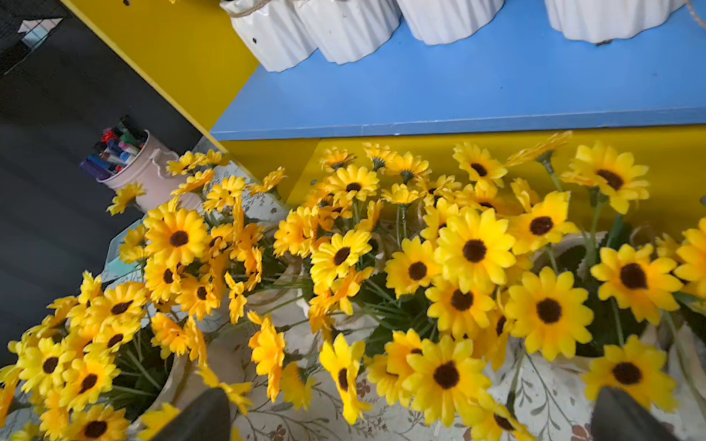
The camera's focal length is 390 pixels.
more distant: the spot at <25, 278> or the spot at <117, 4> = The spot at <25, 278>
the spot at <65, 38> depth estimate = 71 centimeters
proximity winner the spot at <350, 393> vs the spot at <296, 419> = The spot at <350, 393>
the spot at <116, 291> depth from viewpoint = 35 centimeters
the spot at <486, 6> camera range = 30 centimeters
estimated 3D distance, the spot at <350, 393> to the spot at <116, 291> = 24 centimeters
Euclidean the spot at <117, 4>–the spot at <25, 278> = 49 centimeters
